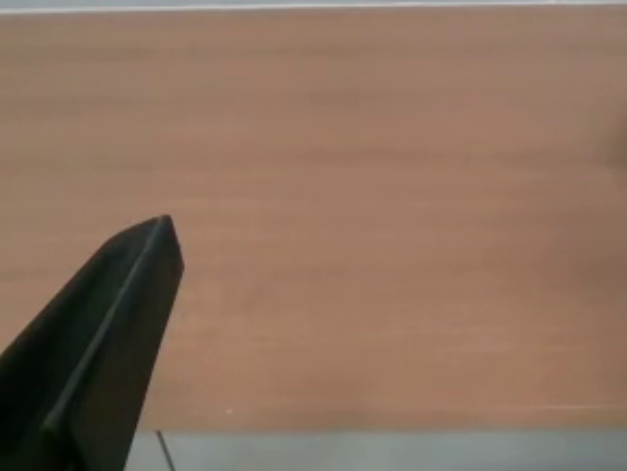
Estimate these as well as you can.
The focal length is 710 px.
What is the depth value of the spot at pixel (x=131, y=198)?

0.529 meters.

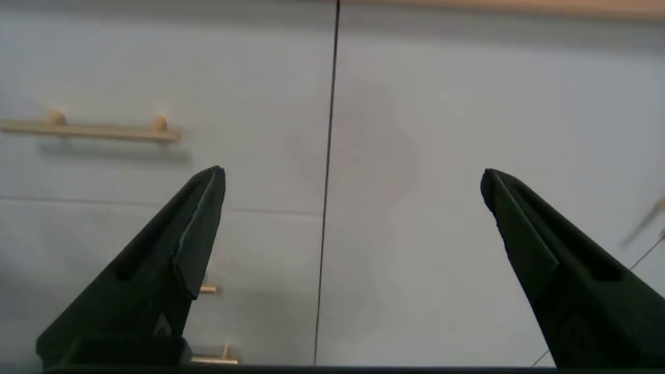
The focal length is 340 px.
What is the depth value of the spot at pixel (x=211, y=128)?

0.261 meters.

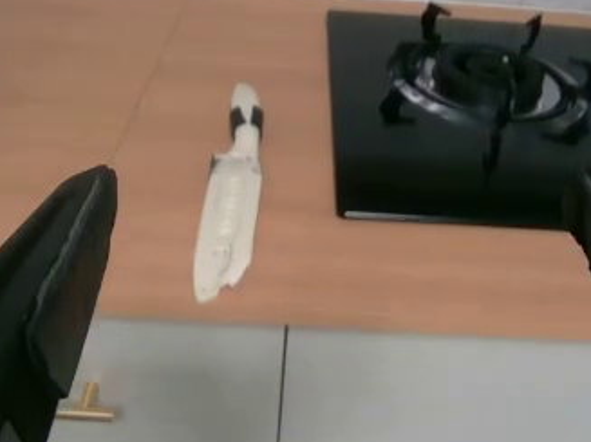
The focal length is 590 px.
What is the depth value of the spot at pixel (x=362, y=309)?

0.385 meters.

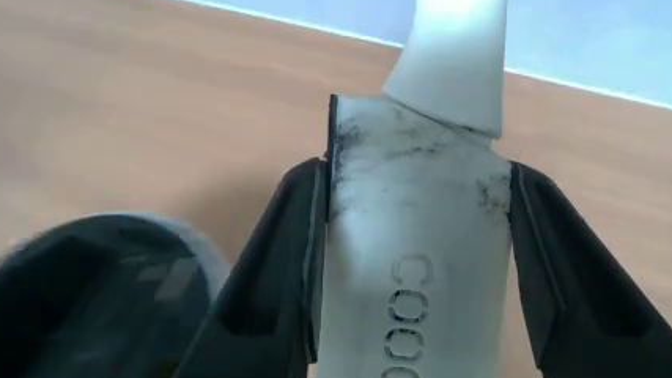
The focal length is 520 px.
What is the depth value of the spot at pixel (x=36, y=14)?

0.842 meters.

